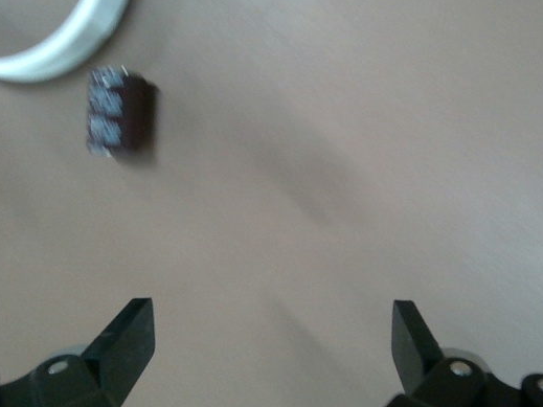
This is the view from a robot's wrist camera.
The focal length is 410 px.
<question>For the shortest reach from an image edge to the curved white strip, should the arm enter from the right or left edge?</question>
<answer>Left.</answer>
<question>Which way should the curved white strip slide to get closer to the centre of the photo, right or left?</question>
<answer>Right.</answer>
